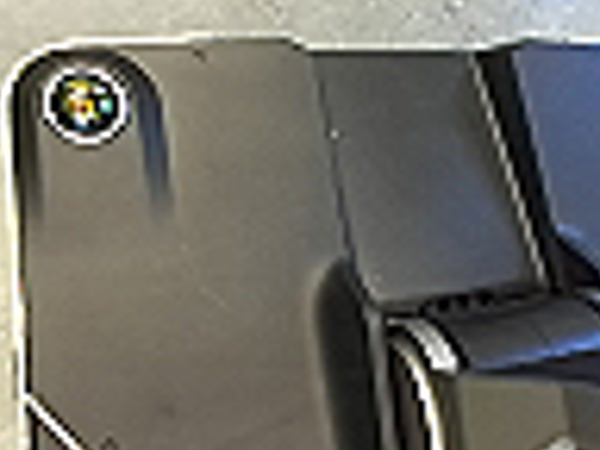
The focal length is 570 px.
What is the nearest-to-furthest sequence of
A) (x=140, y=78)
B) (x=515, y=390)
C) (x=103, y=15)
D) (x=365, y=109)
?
1. (x=515, y=390)
2. (x=140, y=78)
3. (x=365, y=109)
4. (x=103, y=15)

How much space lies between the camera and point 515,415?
294 millimetres

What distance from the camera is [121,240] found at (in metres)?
0.416

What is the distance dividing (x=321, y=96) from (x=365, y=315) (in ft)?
0.616

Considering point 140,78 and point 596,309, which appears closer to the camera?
point 596,309

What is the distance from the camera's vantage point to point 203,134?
442 millimetres

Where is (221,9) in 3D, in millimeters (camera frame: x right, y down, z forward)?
(-99, -281, 769)

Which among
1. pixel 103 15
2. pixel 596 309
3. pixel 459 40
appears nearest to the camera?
pixel 596 309

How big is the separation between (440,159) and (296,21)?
14.58 inches

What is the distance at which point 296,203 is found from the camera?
1.437 feet

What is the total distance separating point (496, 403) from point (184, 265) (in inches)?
9.19

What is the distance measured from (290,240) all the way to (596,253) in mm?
281

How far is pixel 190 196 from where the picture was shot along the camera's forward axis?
16.89 inches

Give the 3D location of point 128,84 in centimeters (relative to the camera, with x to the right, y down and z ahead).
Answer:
(-12.2, -10.2, 43.5)

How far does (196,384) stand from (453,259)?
9.31 inches

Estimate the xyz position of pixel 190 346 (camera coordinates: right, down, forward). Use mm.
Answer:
(-75, 85, 405)

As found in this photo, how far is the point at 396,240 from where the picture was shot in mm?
481

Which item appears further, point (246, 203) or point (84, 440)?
point (246, 203)

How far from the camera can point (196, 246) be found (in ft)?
1.383

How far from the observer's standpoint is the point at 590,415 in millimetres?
251

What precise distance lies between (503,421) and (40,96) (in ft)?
1.214

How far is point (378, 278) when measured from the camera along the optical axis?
46.4 centimetres

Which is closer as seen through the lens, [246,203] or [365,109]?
[246,203]
